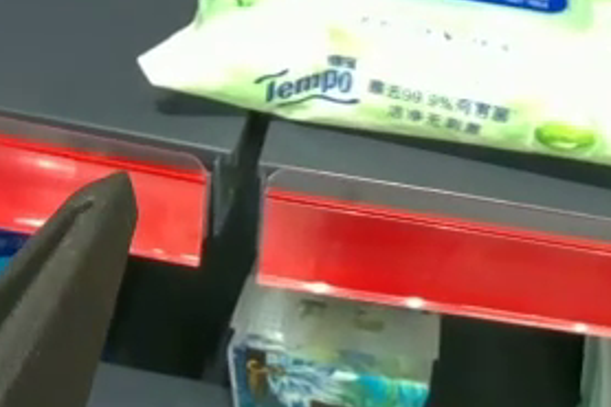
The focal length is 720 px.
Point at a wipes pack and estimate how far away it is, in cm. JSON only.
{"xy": [403, 20], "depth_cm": 25.3}
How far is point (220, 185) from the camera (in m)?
0.275
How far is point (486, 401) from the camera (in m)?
0.646
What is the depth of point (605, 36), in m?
0.257
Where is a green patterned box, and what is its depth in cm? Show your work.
Position in the image: (328, 355)
Edges: (229, 361), (425, 400)
Size in the image = √((425 - 229)² + (400 - 361)²) = 200 px
Real size ≈ 13.3 cm
Depth = focal length · real size / size in the image = 720 · 13.3 / 200 = 47.9 cm
